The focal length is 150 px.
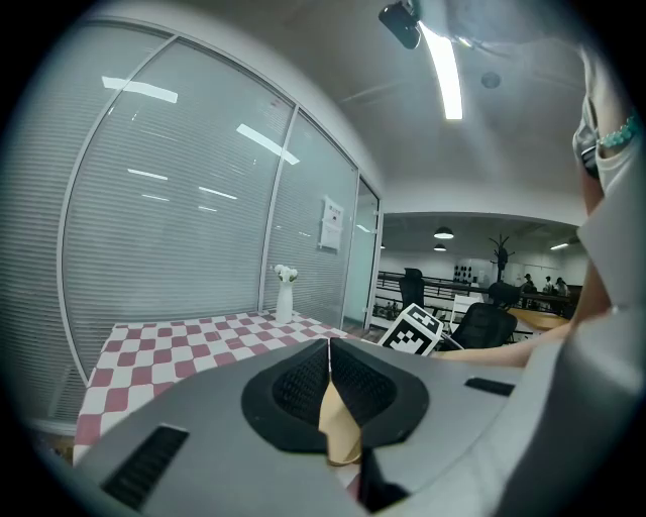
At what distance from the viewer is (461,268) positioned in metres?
3.389

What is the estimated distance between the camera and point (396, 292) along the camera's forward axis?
11.589 feet

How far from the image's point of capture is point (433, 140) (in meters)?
1.775

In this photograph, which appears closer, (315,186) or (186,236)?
(186,236)

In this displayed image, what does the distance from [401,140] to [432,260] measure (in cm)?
323.9

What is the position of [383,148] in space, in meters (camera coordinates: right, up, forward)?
(1.049, 2.012, 2.292)

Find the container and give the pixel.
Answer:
[341,429]

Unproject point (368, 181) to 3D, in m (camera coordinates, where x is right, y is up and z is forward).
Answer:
(0.645, 1.159, 2.040)

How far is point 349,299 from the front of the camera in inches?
79.90

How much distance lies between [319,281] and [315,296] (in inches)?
5.71

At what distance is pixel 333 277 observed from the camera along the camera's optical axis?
1.578 meters

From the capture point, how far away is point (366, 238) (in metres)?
2.276

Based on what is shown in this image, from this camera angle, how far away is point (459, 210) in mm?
1923

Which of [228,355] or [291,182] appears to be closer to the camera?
[228,355]

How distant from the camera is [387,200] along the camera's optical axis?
8.513ft

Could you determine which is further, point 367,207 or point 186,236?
point 367,207

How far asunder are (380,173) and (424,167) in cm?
91.6

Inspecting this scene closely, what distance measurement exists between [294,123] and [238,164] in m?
0.643
